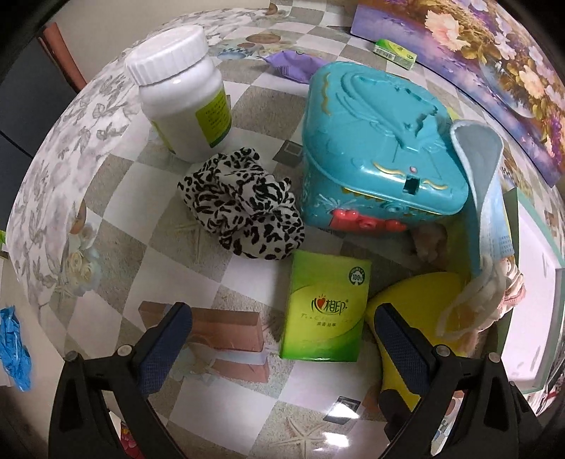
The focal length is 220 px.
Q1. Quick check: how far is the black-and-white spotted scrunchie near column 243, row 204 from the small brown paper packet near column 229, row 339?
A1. 8.9 centimeters

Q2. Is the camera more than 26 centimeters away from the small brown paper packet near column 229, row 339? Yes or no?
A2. No

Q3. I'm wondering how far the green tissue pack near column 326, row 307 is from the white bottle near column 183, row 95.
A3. 14.8 centimeters

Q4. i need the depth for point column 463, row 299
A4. 8.7 centimeters

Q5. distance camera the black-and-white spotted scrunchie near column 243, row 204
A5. 11.2 centimeters

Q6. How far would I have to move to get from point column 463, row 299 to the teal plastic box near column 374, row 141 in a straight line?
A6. 9.9 centimeters

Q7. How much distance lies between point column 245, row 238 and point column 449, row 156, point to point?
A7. 12.0 centimeters

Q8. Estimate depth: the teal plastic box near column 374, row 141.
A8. 6.8 centimeters

